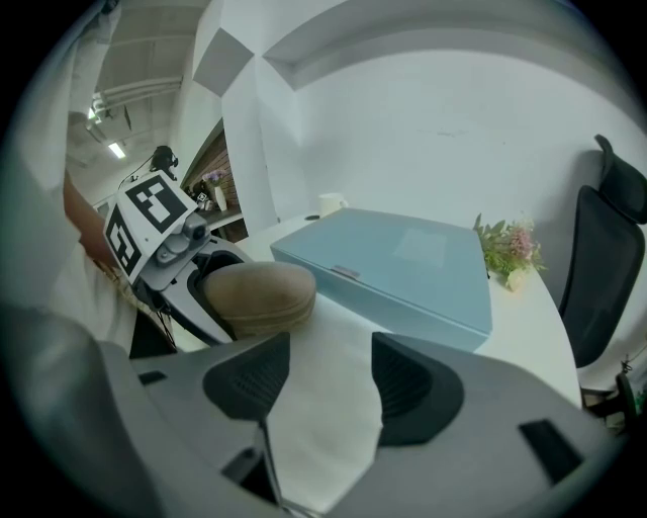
| 3D distance between the surface at column 331, row 117 and the surface at column 292, row 124 (millimeters) | 190 |
| the surface at column 188, row 253 camera depth (millimeters) | 137 |
| the surface at column 278, row 184 distance to camera (millimeters) | 603 |
| the surface at column 396, row 315 depth value (millimeters) | 148 |
| d_depth(the surface at column 292, row 124, the surface at column 265, row 121) (millimeters) | 88 |
| the surface at column 267, row 190 distance to camera (millimeters) | 607 |
| lens-to-surface at column 331, row 117 distance (millimeters) | 480 |
